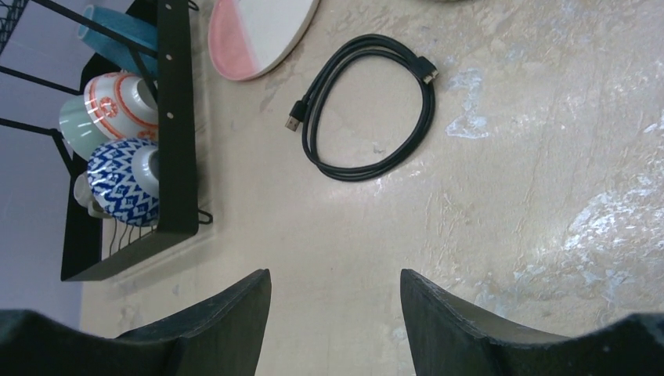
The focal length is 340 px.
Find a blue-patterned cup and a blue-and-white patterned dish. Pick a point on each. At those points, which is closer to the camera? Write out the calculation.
Blue-patterned cup: pixel (113, 19), depth ~ 46.6 cm
Blue-and-white patterned dish: pixel (123, 164), depth ~ 37.9 cm
Comparison: 37.9 < 46.6
Closer: blue-and-white patterned dish
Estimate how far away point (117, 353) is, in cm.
4.6
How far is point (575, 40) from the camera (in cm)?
22.3
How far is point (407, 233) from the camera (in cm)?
27.3
